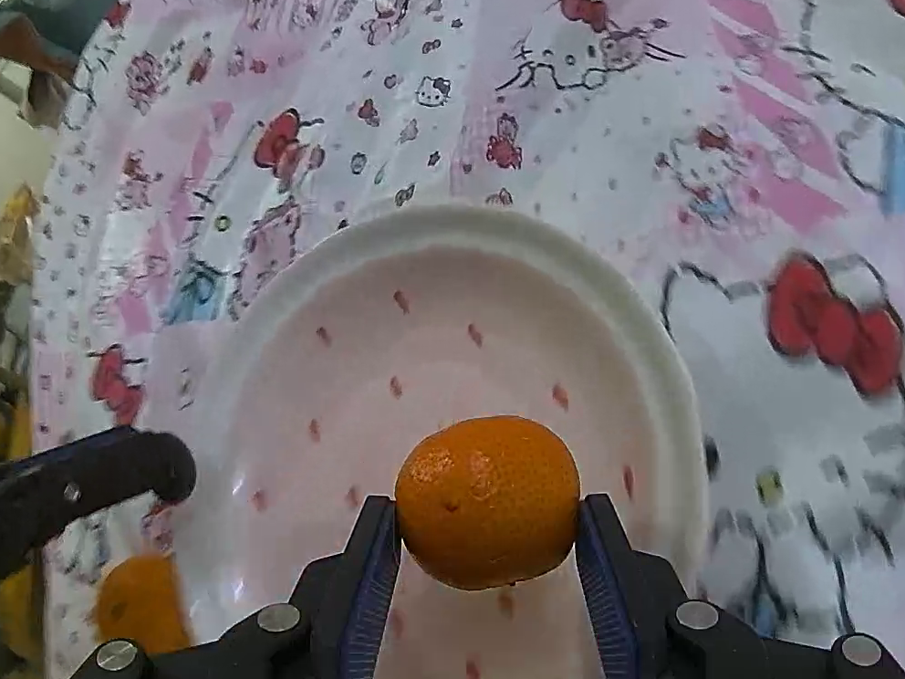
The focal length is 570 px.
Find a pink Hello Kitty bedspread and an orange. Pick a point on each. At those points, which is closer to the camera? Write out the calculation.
Pink Hello Kitty bedspread: at (872, 60), depth ≈ 14.8 cm
Orange: at (487, 493), depth ≈ 11.2 cm
Comparison: 11.2 < 14.8
Answer: orange
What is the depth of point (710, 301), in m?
0.155
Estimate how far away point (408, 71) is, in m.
0.235
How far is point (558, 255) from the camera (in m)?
0.171
